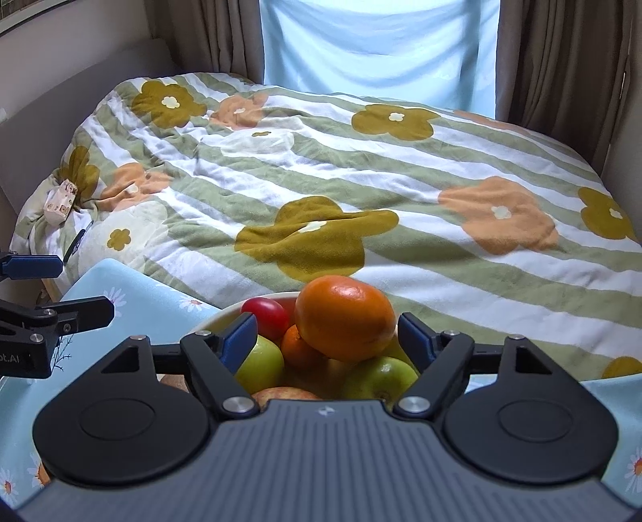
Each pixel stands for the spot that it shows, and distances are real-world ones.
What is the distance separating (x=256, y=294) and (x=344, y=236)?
17.9 centimetres

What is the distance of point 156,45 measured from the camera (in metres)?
1.075

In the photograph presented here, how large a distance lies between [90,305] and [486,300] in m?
0.502

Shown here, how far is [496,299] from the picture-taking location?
0.431 m

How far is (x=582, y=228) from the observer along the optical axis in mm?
511

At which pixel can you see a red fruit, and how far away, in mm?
(266,317), 199 mm

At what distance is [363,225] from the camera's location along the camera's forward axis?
1.747ft

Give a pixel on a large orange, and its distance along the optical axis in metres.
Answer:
(344, 317), 0.135 metres

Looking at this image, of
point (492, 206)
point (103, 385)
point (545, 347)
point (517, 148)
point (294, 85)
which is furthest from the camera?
point (294, 85)

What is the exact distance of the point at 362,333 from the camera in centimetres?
13.5

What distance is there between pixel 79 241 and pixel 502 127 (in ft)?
4.416

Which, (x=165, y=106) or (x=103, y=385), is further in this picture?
(x=165, y=106)

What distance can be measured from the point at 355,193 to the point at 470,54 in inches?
37.17

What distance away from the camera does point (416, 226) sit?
524mm

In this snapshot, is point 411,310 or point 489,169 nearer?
point 411,310

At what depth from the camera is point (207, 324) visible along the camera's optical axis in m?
0.196

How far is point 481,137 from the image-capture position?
76.6 cm

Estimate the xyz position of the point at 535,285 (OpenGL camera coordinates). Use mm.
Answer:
(376, -67, -434)

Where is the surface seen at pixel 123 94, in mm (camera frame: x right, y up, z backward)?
(-783, 597, -853)
